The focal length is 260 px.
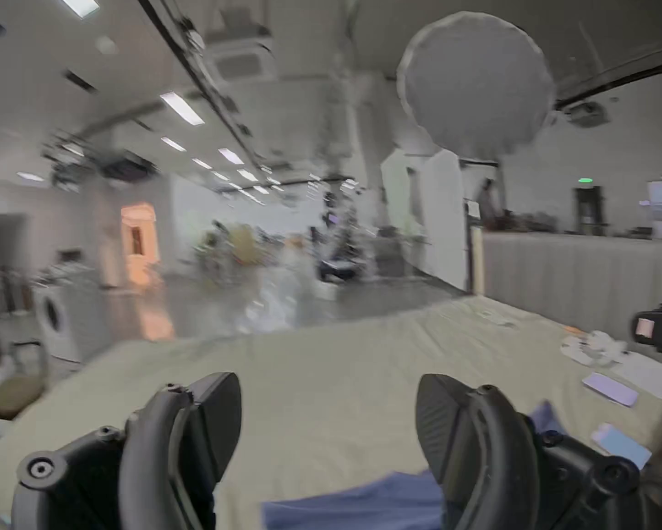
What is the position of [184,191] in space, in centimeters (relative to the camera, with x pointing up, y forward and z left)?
(206.4, 643.3, 412.2)

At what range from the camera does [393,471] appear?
1.242ft

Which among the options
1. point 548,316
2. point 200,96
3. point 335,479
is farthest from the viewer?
point 200,96

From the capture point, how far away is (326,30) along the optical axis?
157.76 inches

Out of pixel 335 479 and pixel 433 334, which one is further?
pixel 433 334

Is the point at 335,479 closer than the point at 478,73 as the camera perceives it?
Yes

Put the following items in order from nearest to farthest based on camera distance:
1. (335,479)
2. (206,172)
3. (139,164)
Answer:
(335,479)
(139,164)
(206,172)

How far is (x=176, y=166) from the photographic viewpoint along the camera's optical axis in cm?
649.2

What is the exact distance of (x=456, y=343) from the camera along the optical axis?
33.85 inches

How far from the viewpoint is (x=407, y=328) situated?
1059 mm

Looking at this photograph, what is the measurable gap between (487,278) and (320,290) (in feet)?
8.62

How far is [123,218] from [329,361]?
793.9cm

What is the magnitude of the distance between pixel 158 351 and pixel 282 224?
6.88 m

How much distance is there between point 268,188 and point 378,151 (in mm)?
3381

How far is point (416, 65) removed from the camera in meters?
1.03

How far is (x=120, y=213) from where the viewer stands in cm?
580.7

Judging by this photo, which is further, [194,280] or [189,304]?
[194,280]

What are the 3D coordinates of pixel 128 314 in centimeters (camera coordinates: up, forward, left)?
(-84.9, 350.0, 342.9)

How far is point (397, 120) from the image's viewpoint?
6257mm

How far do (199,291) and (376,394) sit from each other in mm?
5153

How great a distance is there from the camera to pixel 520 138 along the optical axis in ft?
3.52

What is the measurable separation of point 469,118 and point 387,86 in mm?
6547

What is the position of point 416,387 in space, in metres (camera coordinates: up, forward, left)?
(-0.338, 0.644, -0.234)
